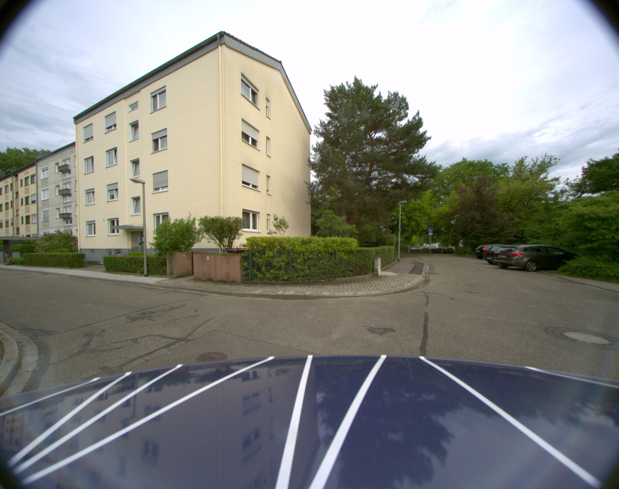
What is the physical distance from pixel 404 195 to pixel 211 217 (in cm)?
1480

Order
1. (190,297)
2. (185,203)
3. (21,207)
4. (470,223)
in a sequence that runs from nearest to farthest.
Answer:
(190,297), (185,203), (470,223), (21,207)

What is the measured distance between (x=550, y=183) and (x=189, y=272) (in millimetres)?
36039

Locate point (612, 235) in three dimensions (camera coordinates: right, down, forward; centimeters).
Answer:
(1344, -50, 967)

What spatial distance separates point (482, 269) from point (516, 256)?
1838mm

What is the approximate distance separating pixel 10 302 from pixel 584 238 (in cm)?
2395

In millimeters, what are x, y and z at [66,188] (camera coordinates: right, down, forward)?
(-29213, -6962, 26033)

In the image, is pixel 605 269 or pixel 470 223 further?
pixel 470 223

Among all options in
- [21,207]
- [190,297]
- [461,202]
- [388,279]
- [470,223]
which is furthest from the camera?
[21,207]

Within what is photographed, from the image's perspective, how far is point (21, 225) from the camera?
32.5 m

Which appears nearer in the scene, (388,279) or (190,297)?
(190,297)

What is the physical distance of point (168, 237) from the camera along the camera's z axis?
1003 centimetres

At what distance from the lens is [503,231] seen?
22949 millimetres

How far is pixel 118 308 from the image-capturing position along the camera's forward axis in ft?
19.2

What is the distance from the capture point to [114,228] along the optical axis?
51.2 ft

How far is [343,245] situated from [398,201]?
10.9m

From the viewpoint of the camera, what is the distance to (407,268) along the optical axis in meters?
13.5

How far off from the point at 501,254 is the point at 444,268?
310 centimetres

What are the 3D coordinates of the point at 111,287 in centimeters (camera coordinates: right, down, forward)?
(-823, 168, 897)

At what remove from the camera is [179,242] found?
33.4ft

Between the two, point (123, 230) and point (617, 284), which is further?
point (123, 230)

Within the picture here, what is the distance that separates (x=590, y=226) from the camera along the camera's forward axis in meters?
10.3

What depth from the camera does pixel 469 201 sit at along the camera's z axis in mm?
25168
